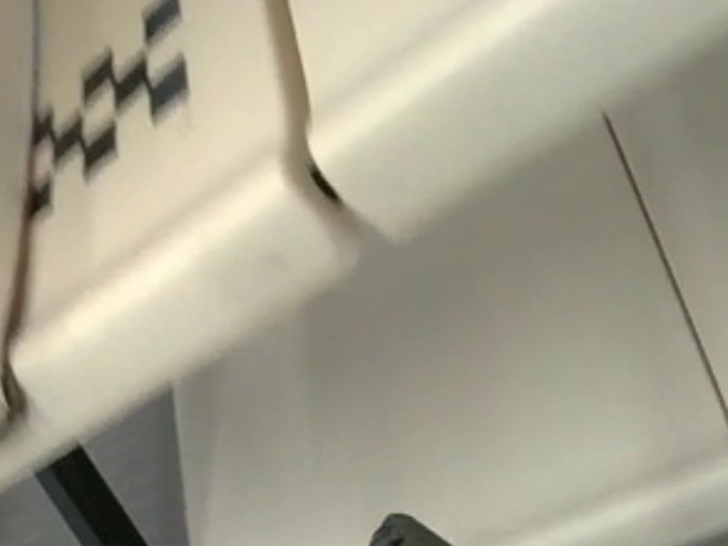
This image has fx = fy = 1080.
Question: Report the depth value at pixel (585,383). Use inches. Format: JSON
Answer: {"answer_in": 15}

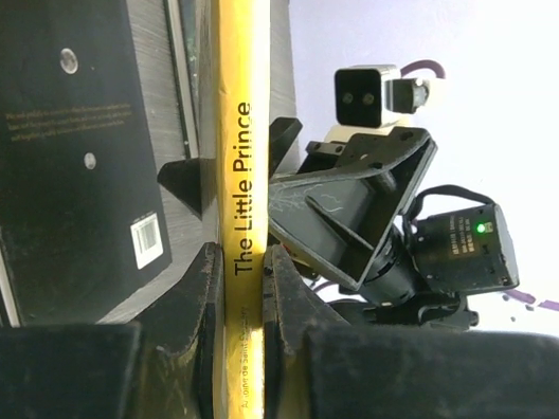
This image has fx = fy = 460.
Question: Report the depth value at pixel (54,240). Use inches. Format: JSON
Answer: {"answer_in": 9}

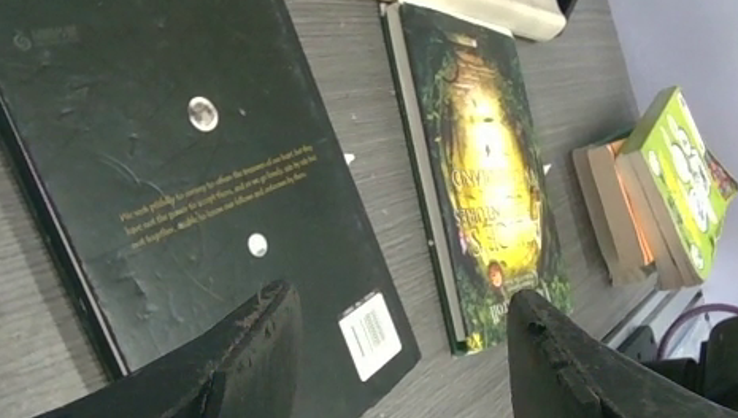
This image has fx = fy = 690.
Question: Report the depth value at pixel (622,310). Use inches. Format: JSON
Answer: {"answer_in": 24}

